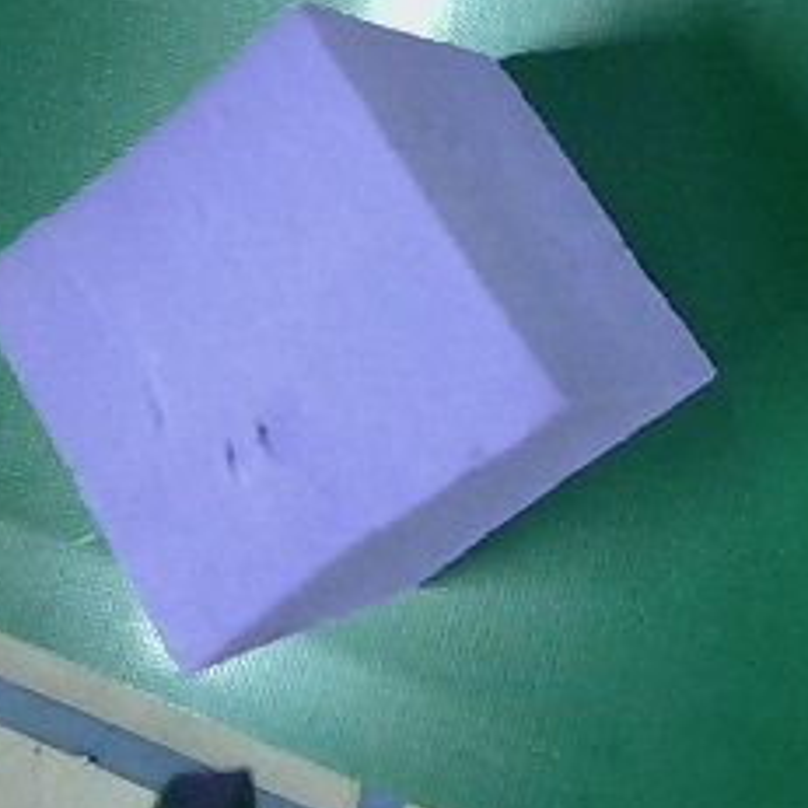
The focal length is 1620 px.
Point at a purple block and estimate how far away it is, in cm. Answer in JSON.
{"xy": [341, 316], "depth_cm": 18.0}
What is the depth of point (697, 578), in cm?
23.3
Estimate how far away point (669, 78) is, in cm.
23.8
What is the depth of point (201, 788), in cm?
13.9
